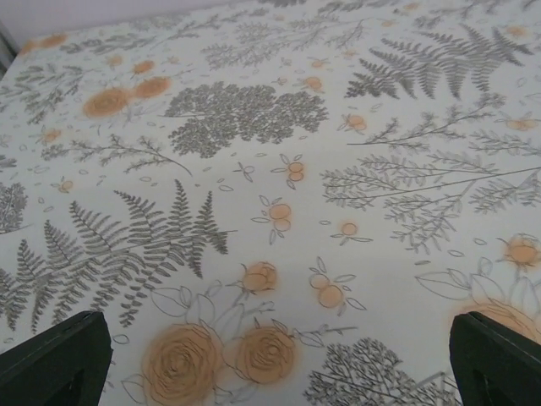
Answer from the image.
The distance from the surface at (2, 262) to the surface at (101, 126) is 4.9 in.
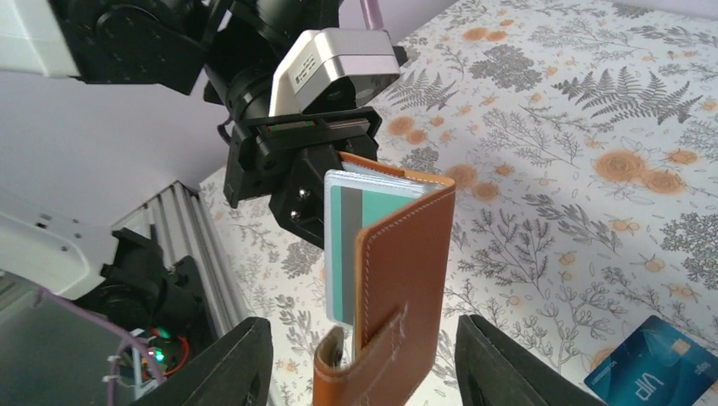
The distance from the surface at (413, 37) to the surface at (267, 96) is 22.0 in.
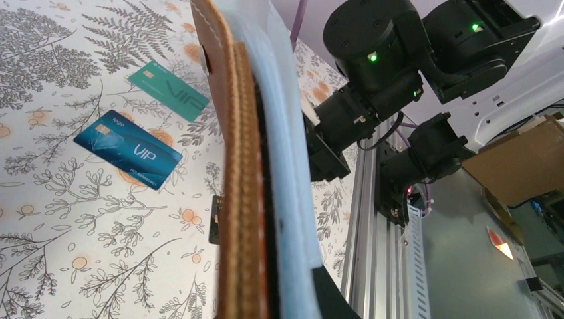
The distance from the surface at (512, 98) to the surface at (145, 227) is 18.9 in.
